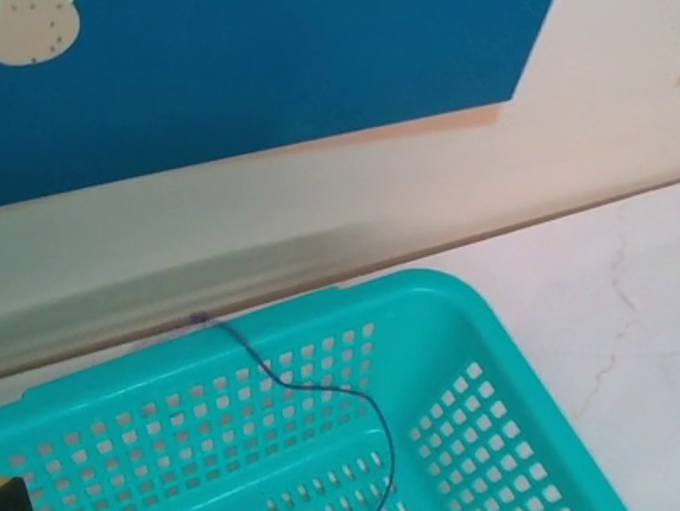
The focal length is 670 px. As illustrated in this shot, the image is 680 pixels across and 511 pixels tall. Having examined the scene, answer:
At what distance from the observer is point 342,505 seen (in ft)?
1.143

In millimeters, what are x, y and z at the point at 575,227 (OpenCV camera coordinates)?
(171, -20, 479)

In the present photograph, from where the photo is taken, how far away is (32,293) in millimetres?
339

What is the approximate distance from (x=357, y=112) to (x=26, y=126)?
0.145 metres

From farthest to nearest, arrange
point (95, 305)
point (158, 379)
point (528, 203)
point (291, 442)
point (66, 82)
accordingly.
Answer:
point (528, 203), point (95, 305), point (291, 442), point (158, 379), point (66, 82)

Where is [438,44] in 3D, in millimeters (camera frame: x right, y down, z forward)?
(46, -97, 306)

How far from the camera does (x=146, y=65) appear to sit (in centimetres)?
25.6

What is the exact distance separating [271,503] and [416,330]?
122 mm

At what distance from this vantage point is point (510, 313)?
43.1cm

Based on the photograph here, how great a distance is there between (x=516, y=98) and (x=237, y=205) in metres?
0.161

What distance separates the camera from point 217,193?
33.1 cm

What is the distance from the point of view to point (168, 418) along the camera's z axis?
288 mm

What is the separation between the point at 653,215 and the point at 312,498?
13.00 inches

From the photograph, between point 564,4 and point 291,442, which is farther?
point 291,442

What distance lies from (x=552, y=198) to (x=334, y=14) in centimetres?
25.9

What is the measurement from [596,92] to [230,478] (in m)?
0.295

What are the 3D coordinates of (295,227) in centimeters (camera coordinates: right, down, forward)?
(-2.5, -1.6, 37.8)

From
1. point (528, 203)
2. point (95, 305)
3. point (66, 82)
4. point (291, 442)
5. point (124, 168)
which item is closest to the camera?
point (66, 82)

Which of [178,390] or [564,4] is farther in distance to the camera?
[564,4]

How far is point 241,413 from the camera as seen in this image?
30.9 cm

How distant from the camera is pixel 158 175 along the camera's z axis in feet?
1.003

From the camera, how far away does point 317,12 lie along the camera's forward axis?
0.871ft

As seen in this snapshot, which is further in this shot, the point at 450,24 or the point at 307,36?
the point at 450,24
